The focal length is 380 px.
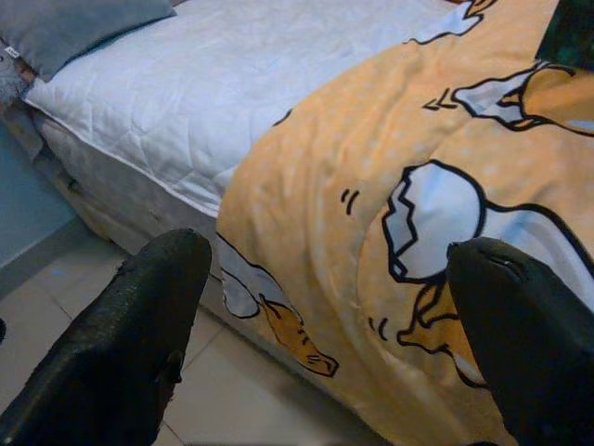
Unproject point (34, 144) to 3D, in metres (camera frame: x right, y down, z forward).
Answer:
(-0.699, -0.215, 0.999)

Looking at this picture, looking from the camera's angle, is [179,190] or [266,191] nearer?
[266,191]

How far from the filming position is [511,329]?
0.075 meters

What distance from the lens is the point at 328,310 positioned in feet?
1.455

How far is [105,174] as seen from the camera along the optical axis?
0.810 m

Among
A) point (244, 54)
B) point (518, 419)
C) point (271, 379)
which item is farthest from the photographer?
point (271, 379)

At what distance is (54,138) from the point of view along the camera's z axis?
915 millimetres

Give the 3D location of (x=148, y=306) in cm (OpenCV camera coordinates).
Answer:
(-2.7, 1.4, 6.6)

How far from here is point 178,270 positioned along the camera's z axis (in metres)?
0.080

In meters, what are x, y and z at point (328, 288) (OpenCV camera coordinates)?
(0.030, 0.068, 0.415)

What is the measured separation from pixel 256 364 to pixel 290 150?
2.056ft

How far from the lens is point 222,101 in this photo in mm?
615

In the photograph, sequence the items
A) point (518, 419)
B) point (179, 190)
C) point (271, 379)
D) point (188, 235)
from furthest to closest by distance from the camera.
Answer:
point (271, 379), point (179, 190), point (188, 235), point (518, 419)

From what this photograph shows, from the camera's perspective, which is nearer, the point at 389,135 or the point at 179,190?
the point at 389,135

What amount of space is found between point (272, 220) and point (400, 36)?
41.9 centimetres

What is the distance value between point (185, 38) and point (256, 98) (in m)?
0.416

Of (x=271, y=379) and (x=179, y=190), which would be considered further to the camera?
(x=271, y=379)

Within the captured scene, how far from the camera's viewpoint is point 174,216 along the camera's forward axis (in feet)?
2.197

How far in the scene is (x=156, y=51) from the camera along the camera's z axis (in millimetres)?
845

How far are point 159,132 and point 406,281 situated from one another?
0.476m

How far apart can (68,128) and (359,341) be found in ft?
2.489

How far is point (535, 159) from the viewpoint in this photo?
322 millimetres

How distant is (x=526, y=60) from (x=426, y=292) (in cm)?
26.9
